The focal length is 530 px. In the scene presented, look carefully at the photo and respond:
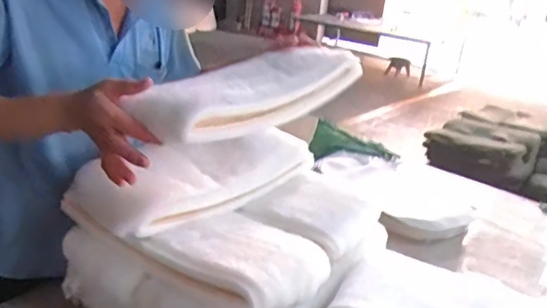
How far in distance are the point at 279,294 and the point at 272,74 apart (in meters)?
0.347

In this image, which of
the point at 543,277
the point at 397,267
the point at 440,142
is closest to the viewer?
the point at 397,267

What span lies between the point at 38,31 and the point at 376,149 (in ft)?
4.148

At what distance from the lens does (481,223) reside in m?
1.350

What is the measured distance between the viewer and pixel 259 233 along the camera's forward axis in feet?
2.823

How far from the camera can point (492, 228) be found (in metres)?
1.359

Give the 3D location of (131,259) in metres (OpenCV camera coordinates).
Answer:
(-0.216, 0.159, 0.801)

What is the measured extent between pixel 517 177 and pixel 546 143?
1.298 ft

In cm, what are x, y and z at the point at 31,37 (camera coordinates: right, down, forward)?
(-38.8, -18.8, 84.7)

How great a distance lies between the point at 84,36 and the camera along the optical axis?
0.894 m

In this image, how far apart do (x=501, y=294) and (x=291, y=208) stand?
380 mm

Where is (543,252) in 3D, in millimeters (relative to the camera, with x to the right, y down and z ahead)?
(673, 245, 1316)

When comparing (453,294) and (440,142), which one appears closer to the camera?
(453,294)

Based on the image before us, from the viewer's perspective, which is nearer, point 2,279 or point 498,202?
point 2,279

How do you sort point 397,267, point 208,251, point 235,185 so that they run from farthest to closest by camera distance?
point 235,185
point 397,267
point 208,251

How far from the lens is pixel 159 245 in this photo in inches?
31.88

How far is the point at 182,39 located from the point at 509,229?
94.2cm

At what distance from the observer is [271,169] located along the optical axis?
3.397 feet

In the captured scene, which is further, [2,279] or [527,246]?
[527,246]

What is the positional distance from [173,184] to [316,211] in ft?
0.854

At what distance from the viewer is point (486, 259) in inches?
51.14

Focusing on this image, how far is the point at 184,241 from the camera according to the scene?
2.700ft

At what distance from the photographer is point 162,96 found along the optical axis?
723mm
